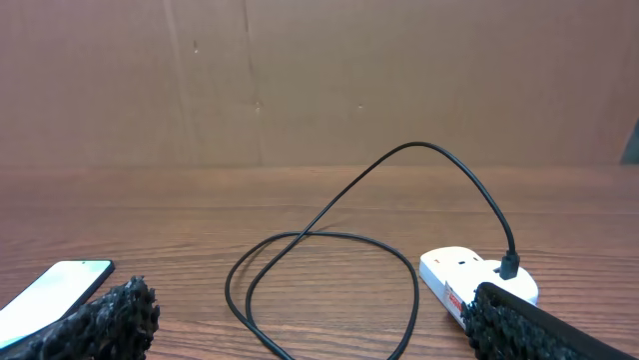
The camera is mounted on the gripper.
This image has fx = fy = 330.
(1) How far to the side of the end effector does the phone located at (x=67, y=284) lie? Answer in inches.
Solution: Left 10.9 in.
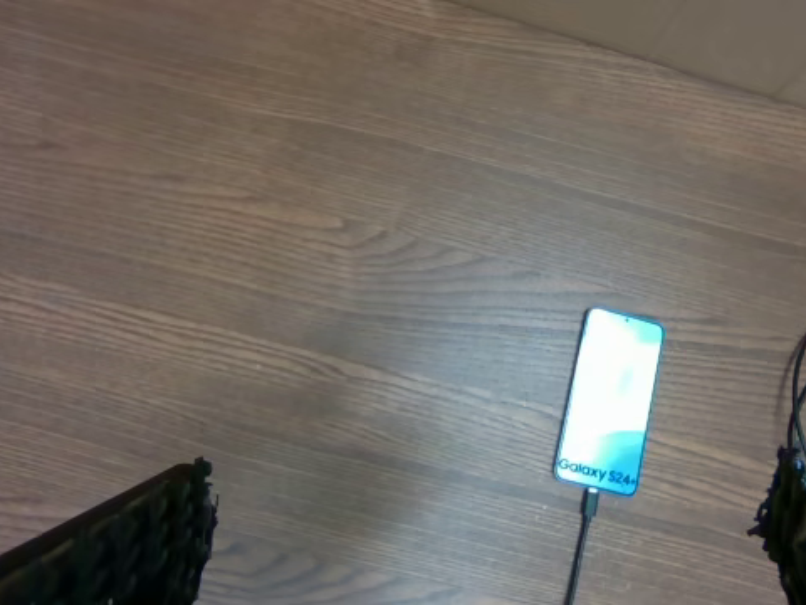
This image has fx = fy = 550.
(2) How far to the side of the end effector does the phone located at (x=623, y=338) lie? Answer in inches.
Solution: Right 5.4 in.
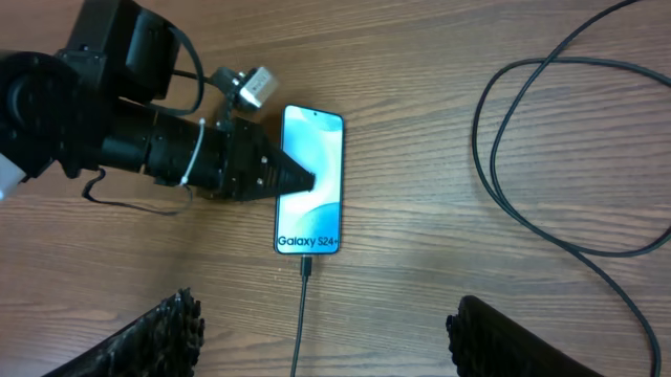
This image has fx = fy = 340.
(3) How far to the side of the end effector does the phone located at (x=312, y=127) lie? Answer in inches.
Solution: Left 1.0 in.
